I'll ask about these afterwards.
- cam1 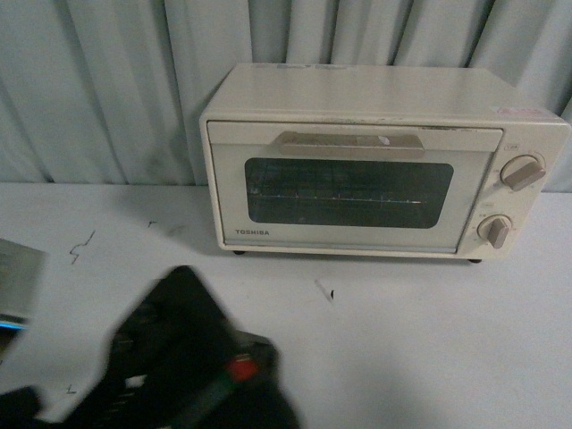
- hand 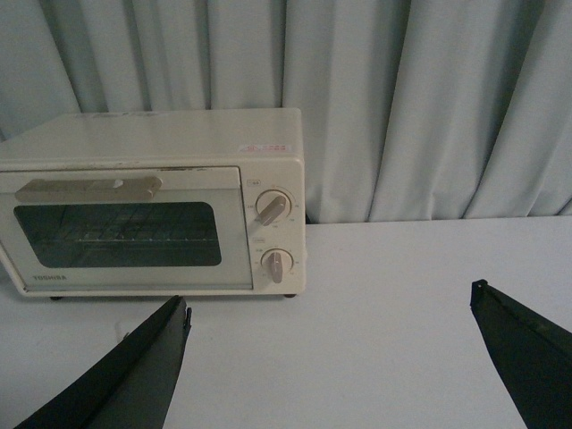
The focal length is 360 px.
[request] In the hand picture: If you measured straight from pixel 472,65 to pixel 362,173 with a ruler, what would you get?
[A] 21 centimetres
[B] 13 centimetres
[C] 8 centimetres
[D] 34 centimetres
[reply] [A] 21 centimetres
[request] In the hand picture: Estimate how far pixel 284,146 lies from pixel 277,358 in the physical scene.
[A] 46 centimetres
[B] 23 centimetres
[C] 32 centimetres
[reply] [B] 23 centimetres
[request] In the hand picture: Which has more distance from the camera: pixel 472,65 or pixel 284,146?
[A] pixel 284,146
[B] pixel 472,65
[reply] [B] pixel 472,65
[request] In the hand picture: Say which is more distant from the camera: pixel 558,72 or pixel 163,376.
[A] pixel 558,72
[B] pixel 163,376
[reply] [A] pixel 558,72
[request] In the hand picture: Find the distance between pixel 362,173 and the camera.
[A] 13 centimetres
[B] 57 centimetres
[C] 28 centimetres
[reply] [B] 57 centimetres
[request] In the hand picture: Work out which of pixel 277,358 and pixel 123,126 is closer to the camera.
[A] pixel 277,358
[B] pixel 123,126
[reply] [A] pixel 277,358
